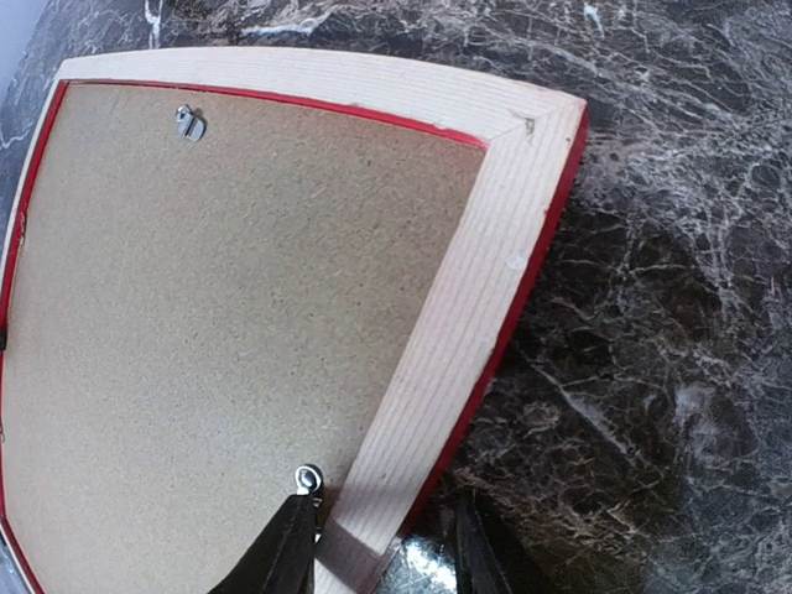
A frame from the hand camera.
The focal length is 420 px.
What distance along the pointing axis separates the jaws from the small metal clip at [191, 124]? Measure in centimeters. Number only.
8.9
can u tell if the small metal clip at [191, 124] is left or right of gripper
left
